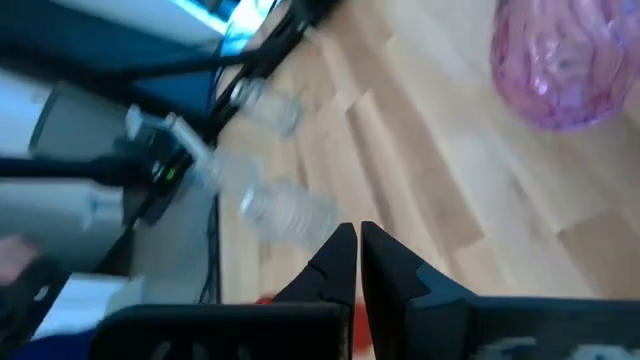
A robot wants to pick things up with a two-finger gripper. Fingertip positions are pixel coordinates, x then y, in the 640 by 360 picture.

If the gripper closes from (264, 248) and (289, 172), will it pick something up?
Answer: Yes

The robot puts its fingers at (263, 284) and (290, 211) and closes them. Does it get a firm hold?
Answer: No

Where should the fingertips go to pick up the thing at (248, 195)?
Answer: [[269, 249], [291, 174]]

